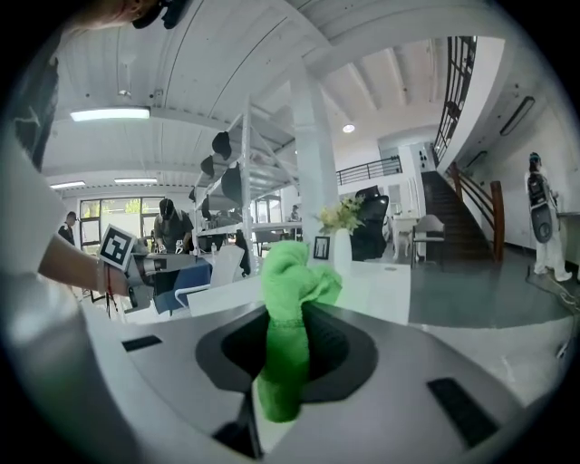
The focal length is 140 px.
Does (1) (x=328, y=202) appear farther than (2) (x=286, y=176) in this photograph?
No

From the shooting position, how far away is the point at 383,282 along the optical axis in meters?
0.430

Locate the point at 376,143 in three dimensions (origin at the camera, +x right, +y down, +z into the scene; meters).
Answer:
(3.584, -3.780, 4.626)

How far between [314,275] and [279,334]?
5.1 cm

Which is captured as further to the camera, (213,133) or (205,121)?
(213,133)

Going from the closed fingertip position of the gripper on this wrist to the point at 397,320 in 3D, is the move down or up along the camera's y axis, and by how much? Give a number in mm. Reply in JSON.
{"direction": "down", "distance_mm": 143}

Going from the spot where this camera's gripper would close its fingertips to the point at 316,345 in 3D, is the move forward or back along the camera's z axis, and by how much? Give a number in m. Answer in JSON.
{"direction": "back", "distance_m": 0.029}

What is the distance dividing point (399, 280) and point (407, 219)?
2317 mm

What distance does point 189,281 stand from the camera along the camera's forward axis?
1172 millimetres

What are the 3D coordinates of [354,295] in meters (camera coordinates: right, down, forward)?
(0.193, 0.195, 0.375)

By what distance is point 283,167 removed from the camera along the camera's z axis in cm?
98.4

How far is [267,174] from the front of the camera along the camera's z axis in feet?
3.439

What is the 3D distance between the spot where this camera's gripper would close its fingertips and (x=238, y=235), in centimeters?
72.9

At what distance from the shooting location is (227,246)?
905 mm

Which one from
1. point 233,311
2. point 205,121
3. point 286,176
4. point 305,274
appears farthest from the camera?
point 205,121

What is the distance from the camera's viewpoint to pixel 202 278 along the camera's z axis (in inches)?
49.90

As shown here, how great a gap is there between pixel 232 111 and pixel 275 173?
5.558 ft

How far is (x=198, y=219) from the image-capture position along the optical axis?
2104 mm

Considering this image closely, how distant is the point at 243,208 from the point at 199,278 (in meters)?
1.065

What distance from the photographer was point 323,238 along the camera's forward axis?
899mm

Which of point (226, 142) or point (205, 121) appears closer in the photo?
point (226, 142)

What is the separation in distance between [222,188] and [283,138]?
85.6 centimetres

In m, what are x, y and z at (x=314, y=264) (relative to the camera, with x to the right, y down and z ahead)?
(0.140, 0.194, 0.815)

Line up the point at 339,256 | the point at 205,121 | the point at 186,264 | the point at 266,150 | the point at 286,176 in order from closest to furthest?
1. the point at 186,264
2. the point at 339,256
3. the point at 266,150
4. the point at 286,176
5. the point at 205,121

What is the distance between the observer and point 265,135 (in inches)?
42.06

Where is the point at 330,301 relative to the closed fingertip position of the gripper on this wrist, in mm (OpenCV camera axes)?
(40, 6, 1)

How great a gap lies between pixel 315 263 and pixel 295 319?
0.766 metres
